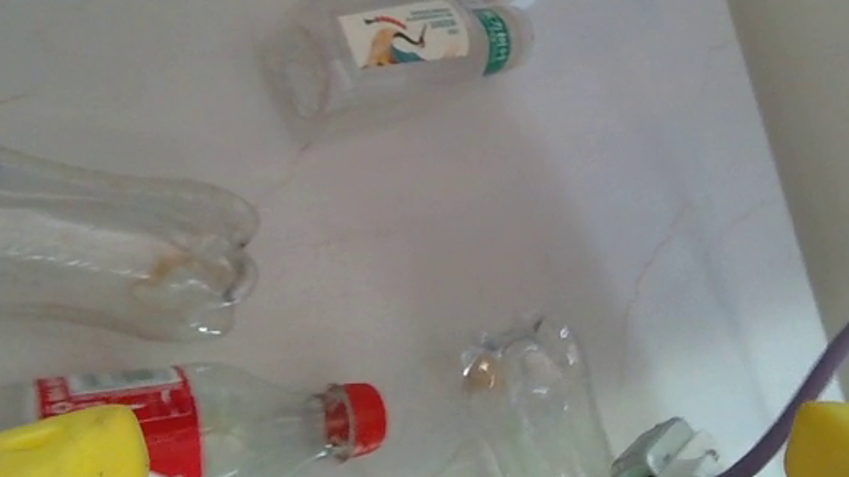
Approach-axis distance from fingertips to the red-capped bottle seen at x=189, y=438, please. Around 8.6 cm forward.
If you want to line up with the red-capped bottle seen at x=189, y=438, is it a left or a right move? Hmm, left.
